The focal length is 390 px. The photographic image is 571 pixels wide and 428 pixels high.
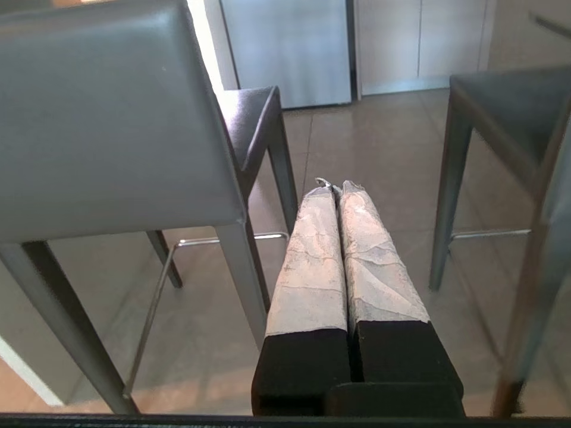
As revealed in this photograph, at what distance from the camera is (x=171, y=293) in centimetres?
118.7

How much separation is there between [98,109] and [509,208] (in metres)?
1.283

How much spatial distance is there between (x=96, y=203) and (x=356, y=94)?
2.007 m

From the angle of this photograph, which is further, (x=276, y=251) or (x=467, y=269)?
(x=276, y=251)

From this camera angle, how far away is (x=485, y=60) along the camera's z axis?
6.772ft

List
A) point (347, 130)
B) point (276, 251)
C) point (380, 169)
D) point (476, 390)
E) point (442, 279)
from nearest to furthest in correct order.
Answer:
point (476, 390) → point (442, 279) → point (276, 251) → point (380, 169) → point (347, 130)

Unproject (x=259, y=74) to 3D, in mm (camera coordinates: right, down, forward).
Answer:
(-143, -784, 2177)

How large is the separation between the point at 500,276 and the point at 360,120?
122.8cm

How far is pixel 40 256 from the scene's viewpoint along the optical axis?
1.908 ft

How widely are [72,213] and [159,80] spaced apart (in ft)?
0.731

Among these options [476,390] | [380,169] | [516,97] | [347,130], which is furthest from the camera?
[347,130]

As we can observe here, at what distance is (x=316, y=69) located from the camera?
2.132 m

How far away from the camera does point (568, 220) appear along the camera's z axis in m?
0.420

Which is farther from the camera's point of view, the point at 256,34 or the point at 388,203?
the point at 256,34

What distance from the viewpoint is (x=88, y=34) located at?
0.365 m

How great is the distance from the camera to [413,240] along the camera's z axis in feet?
3.994

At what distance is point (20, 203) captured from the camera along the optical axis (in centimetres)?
49.0

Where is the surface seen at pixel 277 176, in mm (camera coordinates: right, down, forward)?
(-16, -89, 918)

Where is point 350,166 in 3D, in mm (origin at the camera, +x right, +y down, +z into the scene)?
(287, -207, 1664)

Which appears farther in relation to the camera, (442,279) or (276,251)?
(276,251)

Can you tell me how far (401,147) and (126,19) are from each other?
153.7cm

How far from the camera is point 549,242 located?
0.444 metres

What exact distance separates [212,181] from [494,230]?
105.4cm
